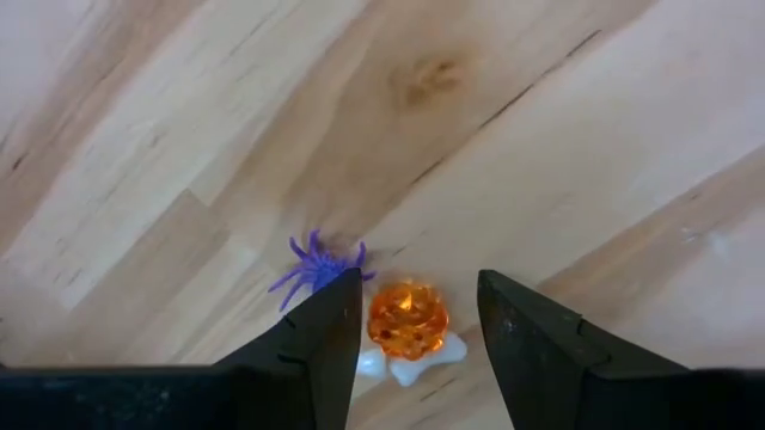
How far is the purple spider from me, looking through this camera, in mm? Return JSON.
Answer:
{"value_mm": 117}
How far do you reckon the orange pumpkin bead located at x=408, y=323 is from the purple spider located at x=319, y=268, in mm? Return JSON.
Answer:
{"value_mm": 31}
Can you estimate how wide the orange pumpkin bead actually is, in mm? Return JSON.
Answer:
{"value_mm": 23}
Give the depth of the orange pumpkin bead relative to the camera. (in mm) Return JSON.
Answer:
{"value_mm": 113}
